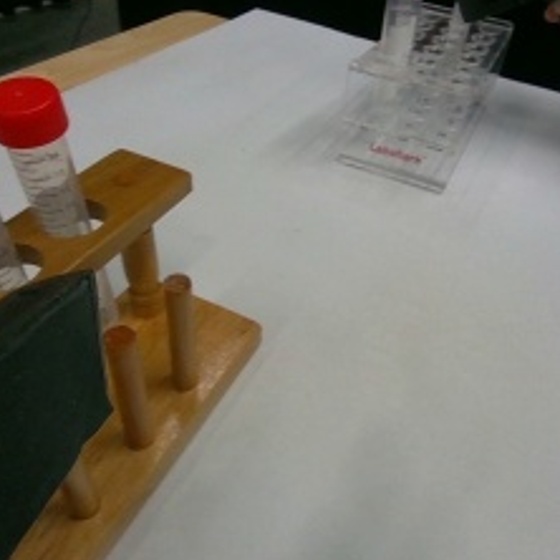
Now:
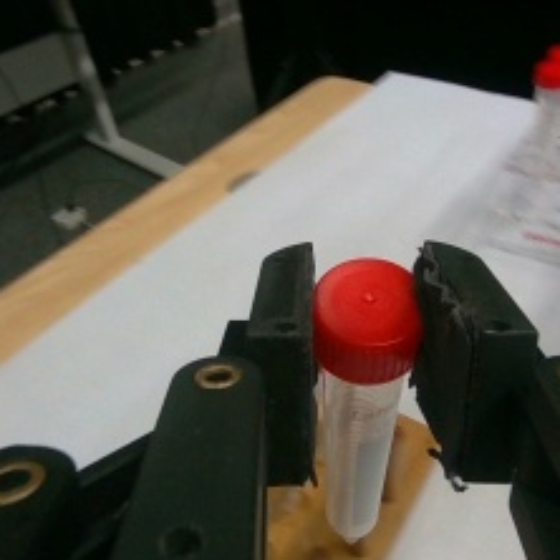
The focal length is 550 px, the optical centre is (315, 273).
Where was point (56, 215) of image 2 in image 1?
out of view
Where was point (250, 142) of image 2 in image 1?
[91, 58]
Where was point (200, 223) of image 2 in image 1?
hidden
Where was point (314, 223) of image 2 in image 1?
[146, 129]
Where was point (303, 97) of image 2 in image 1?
[160, 24]
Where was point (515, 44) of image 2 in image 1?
hidden
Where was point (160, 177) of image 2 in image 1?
hidden
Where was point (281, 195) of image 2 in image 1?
[114, 101]
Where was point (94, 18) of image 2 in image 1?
out of view
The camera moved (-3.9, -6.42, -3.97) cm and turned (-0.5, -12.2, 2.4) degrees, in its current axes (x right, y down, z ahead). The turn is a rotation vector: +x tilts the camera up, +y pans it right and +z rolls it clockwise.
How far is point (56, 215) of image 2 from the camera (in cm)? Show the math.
In image 1: out of view, so can't triangulate
Depth ≈ 157.1 cm
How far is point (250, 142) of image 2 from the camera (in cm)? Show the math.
In image 1: (91, 58)
Lens distortion: small
Without the rotation = (91, 58) rotated by (0.5, 12.2, -2.4) degrees = (210, 72)
Parallax in y = 72 − 142 = -70 px
Pixels from centre = 72 − 273 = -201 px
Depth = (focal length × move down − pixels from centre × move ahead) ÷ parallax = (550 × (-6.42) − (-201) × (-3.97)) ÷ (-70) = (-3531 − 797.97) ÷ (-70) = -4328.97 ÷ (-70) = 61.8 cm
